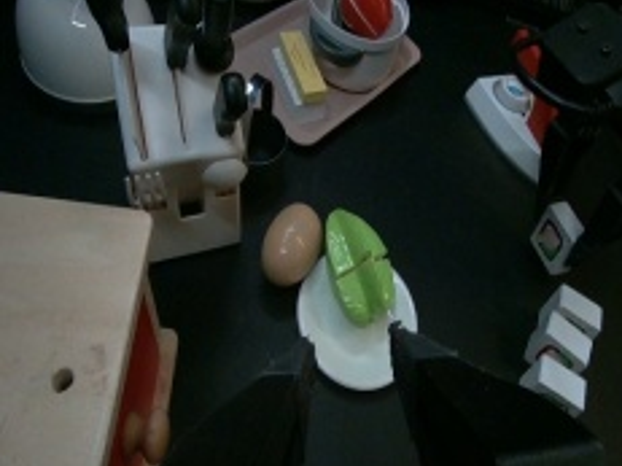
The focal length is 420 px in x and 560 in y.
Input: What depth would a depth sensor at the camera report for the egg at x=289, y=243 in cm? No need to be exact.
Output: 35 cm.
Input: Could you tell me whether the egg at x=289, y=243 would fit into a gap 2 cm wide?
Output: No.
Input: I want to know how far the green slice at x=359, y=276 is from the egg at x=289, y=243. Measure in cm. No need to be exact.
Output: 6 cm.
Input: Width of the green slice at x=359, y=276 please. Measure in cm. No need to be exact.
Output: 5 cm.
